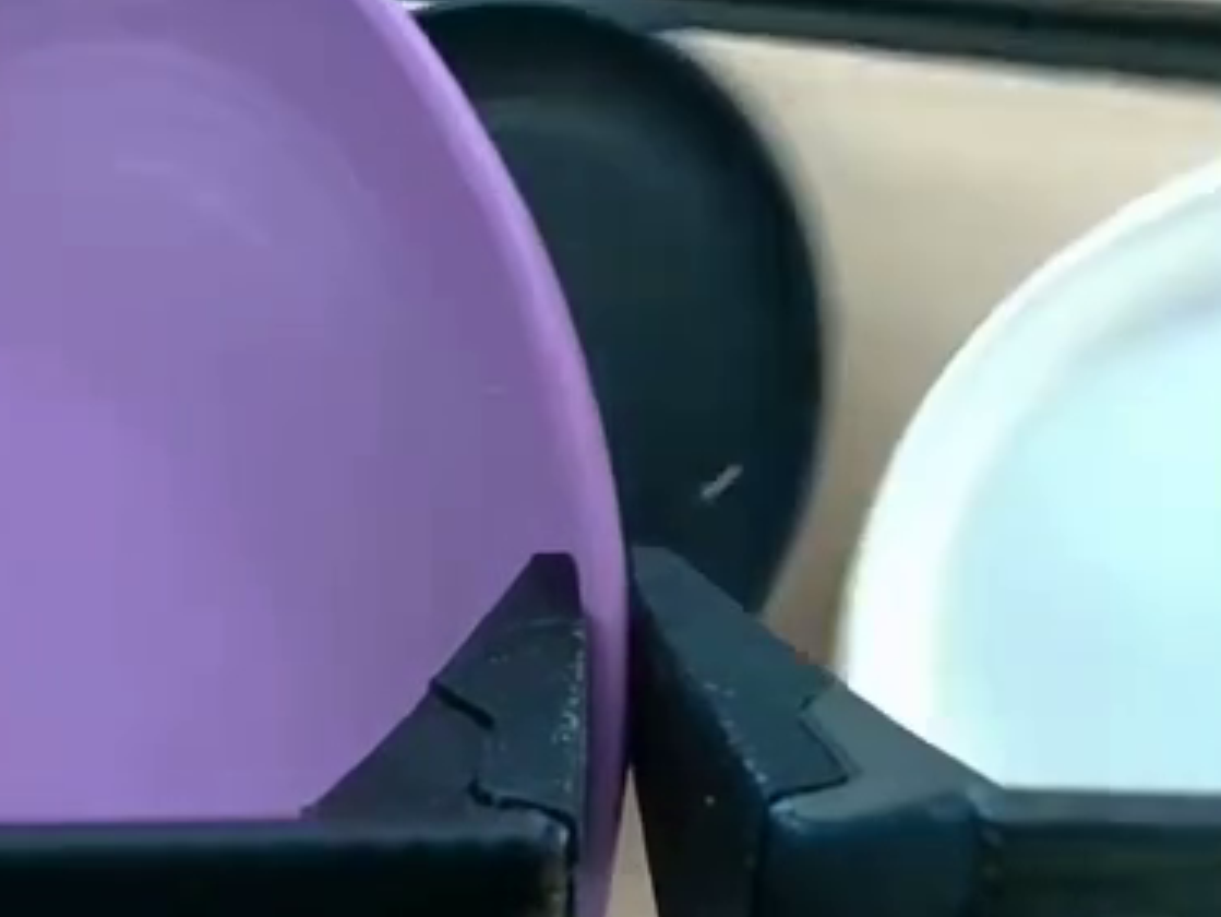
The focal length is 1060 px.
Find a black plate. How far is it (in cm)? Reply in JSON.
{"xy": [662, 253], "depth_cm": 24.3}
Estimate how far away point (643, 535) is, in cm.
23.0
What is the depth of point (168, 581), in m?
0.151
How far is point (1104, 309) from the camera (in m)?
0.195
